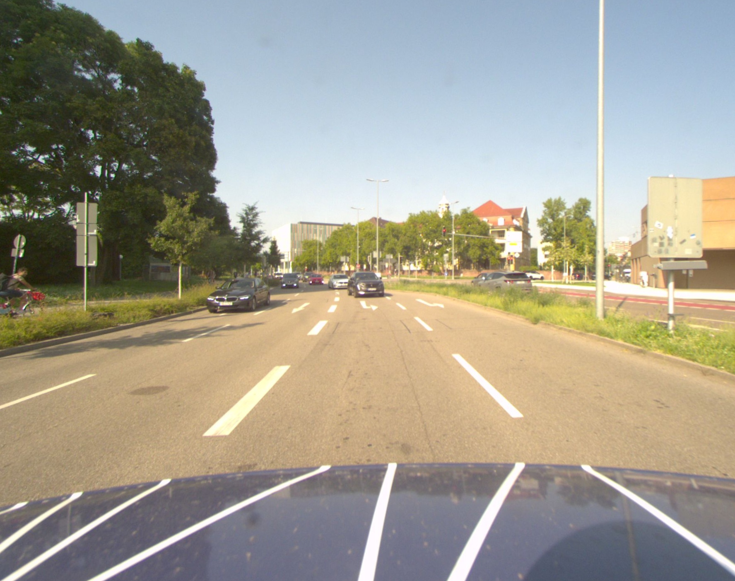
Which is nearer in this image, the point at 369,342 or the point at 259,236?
the point at 369,342

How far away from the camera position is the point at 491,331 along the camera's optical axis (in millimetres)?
9945

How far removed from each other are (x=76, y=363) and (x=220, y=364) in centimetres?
306

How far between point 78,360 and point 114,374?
2.06 meters

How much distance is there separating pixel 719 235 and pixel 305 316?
27268 millimetres

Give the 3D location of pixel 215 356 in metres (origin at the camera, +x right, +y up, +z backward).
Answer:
(-3.17, -1.37, -8.23)

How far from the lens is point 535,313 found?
10.2 metres

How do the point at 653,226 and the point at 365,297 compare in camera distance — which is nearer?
the point at 653,226

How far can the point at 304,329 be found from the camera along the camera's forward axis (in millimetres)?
11644

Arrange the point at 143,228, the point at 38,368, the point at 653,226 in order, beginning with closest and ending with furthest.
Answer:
the point at 653,226 → the point at 38,368 → the point at 143,228

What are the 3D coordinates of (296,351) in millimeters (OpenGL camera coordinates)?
(-1528, -1324, -8462)

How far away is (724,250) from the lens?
24223mm

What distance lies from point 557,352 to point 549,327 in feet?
8.07

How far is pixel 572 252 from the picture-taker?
1592 inches

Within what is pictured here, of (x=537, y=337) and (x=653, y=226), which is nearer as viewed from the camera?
(x=653, y=226)

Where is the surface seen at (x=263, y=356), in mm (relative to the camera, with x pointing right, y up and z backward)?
(-2170, -1364, -8161)

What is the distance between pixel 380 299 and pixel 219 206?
57.0ft

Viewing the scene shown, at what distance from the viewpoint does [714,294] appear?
2226 cm

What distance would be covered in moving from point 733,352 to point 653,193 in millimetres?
3184

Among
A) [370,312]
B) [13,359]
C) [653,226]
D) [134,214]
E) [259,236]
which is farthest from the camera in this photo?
[259,236]

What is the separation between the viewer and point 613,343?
705cm

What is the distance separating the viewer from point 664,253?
278 inches

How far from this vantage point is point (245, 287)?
19.6 m
